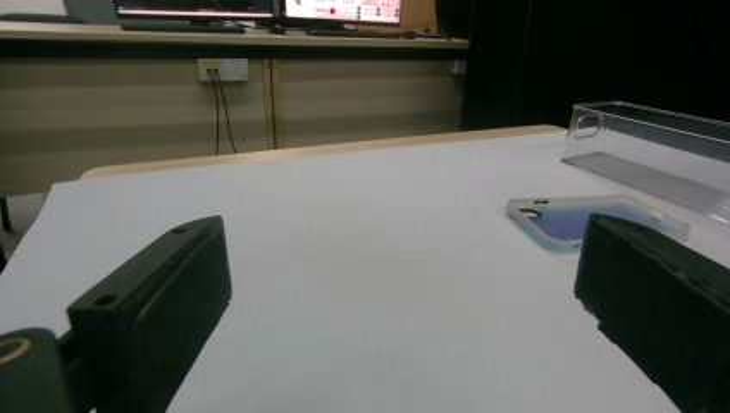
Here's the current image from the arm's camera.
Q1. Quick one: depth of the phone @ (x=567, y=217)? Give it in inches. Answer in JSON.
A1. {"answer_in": 13.6}

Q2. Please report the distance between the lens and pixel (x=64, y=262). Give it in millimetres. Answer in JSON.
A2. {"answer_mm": 255}

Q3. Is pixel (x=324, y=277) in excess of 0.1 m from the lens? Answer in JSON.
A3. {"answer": true}

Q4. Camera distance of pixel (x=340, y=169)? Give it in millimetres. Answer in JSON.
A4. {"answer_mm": 424}

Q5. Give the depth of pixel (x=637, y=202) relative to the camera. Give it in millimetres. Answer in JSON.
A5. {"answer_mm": 377}

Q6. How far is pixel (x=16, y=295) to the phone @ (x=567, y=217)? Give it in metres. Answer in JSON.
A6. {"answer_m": 0.419}

